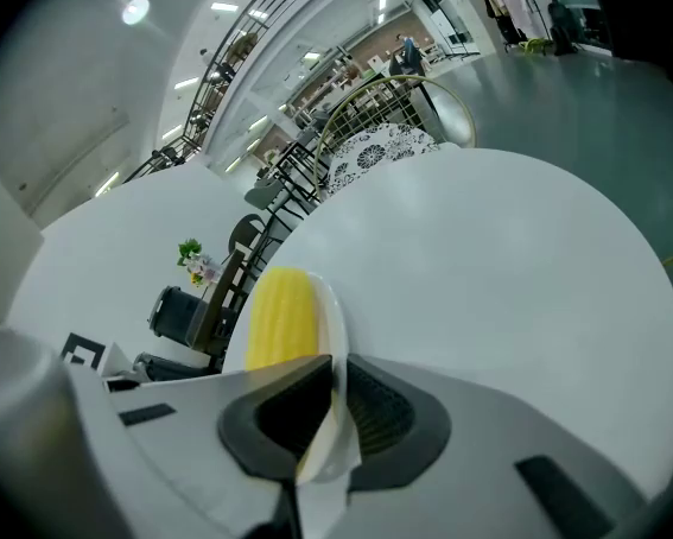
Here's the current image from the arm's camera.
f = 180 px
Depth of point (181, 203) minus depth of point (448, 116)?
about 3 ft
Tell me whether point (388, 411) is closer to the camera than point (226, 214).
yes
How far does point (388, 233) sit from point (181, 203)?
about 11 ft
please estimate depth for point (222, 194)
about 9 ft
